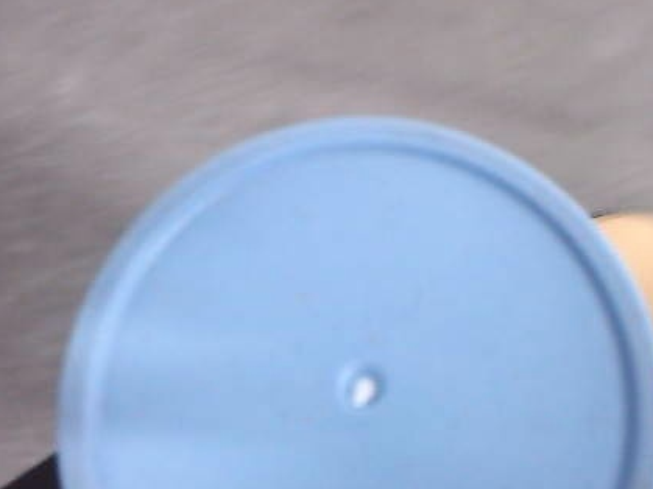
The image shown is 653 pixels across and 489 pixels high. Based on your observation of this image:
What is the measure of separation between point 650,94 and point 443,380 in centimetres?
40.0

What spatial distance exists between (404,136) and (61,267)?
0.653 feet

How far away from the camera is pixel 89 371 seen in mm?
69

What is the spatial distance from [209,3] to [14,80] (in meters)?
0.089

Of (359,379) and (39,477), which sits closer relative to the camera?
(359,379)

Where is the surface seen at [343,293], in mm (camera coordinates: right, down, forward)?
(2, 5, 72)

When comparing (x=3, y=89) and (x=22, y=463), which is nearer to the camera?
(x=22, y=463)

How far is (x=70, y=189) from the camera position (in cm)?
25.9

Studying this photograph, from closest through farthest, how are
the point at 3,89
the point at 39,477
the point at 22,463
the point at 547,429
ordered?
the point at 547,429 < the point at 39,477 < the point at 22,463 < the point at 3,89

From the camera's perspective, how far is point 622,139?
39.0cm

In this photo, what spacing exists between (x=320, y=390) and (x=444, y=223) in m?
0.022

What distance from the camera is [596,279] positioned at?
7.4cm

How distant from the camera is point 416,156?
0.254 feet

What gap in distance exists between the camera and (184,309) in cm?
7.2

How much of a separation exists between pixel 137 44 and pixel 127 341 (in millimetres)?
243

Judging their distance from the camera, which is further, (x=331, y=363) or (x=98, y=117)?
(x=98, y=117)

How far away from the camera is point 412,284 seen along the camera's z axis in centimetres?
7.3

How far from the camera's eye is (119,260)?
0.073m

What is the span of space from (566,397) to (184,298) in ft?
0.132

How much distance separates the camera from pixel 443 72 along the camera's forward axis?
1.158 feet

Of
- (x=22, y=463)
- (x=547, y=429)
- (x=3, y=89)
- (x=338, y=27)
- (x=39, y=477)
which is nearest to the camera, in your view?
(x=547, y=429)

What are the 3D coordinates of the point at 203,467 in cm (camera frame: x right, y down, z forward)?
(-1.2, 2.2, 6.9)

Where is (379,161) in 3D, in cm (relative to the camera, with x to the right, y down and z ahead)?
(0.6, -0.9, 7.7)
